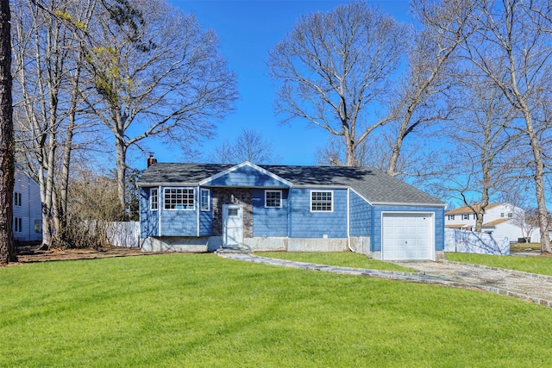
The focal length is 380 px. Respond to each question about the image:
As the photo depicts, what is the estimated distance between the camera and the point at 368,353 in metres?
4.73

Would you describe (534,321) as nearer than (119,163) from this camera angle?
Yes

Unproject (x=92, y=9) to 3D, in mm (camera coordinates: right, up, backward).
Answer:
(-7771, 7387, -15992)

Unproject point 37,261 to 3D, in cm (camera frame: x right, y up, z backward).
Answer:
(-810, -264, -1280)

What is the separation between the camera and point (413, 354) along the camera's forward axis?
4723 mm

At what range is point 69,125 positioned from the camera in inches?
648

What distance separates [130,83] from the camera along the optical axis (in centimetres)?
1232

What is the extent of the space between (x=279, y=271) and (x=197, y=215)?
24.7 ft

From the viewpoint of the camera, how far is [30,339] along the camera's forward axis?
5.22m

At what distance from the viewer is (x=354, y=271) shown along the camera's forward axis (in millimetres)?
10625

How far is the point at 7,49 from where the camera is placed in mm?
11609

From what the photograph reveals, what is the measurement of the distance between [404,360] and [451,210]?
67330mm

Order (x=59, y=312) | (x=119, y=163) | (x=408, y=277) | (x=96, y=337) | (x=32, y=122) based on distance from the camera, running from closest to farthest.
(x=96, y=337) → (x=59, y=312) → (x=408, y=277) → (x=32, y=122) → (x=119, y=163)

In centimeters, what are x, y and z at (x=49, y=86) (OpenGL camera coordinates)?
(-941, 405, -1568)

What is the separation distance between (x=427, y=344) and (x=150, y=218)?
47.6ft

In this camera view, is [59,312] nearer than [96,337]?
No

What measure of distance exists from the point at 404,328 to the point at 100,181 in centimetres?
1948

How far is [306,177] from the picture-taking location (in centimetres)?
1884

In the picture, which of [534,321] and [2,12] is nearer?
[534,321]

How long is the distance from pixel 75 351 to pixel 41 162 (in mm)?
14855

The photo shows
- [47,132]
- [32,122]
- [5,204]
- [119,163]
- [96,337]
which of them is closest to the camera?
[96,337]

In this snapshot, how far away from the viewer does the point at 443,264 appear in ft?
46.6

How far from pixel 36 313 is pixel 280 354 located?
4.47 m
